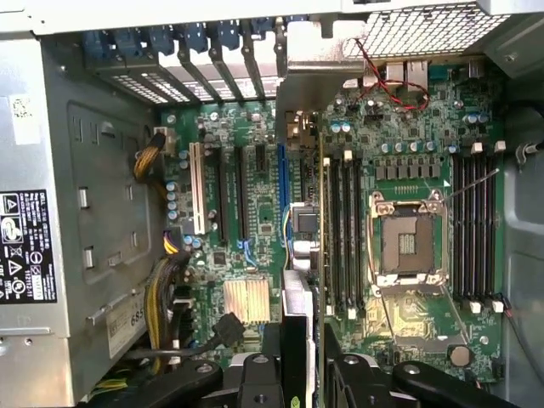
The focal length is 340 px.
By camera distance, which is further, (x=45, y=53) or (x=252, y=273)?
(x=252, y=273)

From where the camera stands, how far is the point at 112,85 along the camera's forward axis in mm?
249

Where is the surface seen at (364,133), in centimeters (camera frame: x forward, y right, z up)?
(31.5, 8.8, 7.0)

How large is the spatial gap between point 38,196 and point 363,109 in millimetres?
265

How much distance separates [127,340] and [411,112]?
31.4 centimetres

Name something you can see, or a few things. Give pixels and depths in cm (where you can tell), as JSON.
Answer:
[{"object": "green motherboard", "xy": [255, 169], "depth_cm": 32.3}, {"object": "gpu", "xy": [303, 229]}]

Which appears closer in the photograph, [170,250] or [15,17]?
[15,17]

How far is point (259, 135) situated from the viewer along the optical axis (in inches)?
12.63

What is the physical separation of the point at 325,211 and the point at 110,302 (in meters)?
0.197

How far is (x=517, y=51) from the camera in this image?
0.232 meters

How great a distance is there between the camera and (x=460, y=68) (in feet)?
0.972

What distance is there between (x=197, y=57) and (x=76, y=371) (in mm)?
206

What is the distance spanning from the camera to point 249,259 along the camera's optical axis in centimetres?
31.4

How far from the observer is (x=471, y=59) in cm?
28.0

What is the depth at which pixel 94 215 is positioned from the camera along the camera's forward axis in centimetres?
22.0

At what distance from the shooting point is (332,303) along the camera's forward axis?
1.055 feet

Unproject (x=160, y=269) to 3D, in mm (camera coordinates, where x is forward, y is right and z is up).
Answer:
(254, -84, -47)

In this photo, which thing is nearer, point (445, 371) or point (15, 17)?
point (15, 17)
